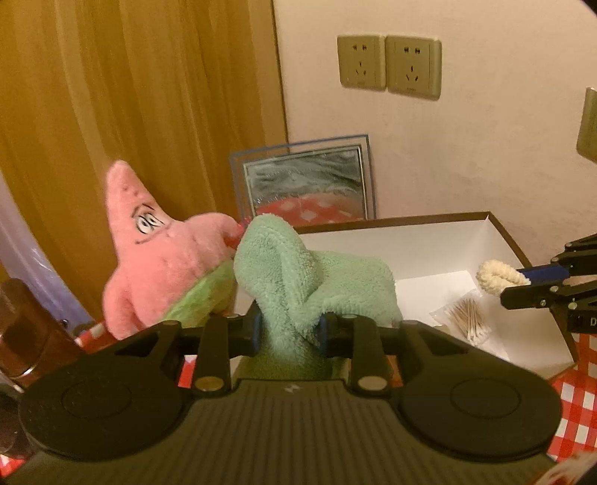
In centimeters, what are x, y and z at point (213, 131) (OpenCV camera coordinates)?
(-13.2, -17.7, 43.2)

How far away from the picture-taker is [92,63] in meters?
0.24

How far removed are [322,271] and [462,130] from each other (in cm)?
34.0

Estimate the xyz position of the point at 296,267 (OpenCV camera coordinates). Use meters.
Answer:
(0.002, 0.013, 0.121)

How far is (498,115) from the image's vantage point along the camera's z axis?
0.878 feet

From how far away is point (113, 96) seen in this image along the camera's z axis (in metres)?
0.28

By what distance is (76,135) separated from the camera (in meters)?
0.27

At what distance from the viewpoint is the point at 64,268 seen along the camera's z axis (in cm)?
31.1

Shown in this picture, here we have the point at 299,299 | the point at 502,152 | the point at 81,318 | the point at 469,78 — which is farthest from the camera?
the point at 81,318

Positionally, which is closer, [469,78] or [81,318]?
[469,78]

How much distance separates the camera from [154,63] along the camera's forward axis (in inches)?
12.07

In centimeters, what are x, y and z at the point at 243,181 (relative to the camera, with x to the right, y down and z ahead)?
(-7.3, -8.4, 41.0)

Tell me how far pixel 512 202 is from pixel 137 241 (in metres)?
0.52

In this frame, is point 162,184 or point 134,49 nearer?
point 134,49

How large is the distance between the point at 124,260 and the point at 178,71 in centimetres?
28.4

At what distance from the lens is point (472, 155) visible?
0.33m

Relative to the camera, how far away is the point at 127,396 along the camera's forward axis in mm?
48

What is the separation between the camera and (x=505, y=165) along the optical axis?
0.29 meters

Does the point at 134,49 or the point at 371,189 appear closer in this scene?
the point at 134,49

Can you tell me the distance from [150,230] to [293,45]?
15.96 inches

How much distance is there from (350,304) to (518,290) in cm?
15.0

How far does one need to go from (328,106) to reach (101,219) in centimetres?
42.2

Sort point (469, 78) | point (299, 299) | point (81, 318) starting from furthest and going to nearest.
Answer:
point (81, 318) > point (469, 78) > point (299, 299)
